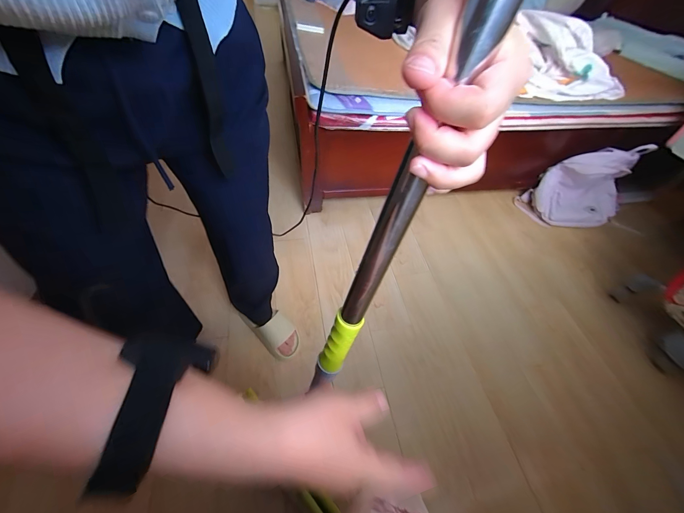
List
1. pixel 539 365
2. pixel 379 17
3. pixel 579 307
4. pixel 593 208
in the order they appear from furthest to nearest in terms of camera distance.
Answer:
pixel 593 208
pixel 579 307
pixel 539 365
pixel 379 17

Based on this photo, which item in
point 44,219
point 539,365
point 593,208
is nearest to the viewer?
point 44,219

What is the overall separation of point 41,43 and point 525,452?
1.147 metres

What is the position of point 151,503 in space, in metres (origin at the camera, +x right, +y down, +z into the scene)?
(-0.426, 0.554, 0.649)

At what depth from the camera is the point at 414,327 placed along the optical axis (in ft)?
3.176

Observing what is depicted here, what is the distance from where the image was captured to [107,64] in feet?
0.903

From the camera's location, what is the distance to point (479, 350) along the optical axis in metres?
0.951

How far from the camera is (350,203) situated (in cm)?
130.1

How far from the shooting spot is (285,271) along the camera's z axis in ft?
3.460

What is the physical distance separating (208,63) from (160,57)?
56 millimetres

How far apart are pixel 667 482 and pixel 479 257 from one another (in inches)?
30.78

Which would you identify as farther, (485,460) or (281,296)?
(281,296)

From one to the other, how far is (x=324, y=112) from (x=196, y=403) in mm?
925

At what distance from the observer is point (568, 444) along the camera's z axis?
0.790 m

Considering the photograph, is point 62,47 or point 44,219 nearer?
point 62,47

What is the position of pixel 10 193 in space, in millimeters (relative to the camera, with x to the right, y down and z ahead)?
(-366, -69, 319)

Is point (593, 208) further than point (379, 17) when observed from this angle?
Yes

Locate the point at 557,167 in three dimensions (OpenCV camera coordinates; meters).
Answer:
(0.928, -0.382, 1.244)

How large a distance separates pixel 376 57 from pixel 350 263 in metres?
1.043

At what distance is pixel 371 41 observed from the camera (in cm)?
138.8

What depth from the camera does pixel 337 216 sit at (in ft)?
4.145

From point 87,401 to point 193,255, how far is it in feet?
3.238

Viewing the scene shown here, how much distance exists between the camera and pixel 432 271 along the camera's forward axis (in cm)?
112.9
